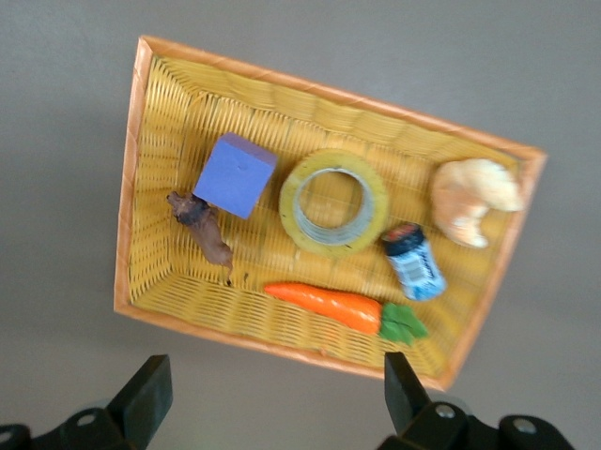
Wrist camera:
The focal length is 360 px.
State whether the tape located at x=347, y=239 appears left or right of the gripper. Easy: right.
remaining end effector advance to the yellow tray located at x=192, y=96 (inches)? It's 9.5 inches.
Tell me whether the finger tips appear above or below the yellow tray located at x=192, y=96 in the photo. The finger tips appear below the yellow tray located at x=192, y=96 in the photo.
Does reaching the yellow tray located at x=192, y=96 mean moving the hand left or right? Left, no doubt.
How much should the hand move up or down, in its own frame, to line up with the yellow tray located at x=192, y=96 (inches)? It's 6.7 inches up.
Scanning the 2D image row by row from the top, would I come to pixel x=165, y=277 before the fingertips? Yes.
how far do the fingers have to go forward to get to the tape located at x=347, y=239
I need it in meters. 0.233 meters forward.
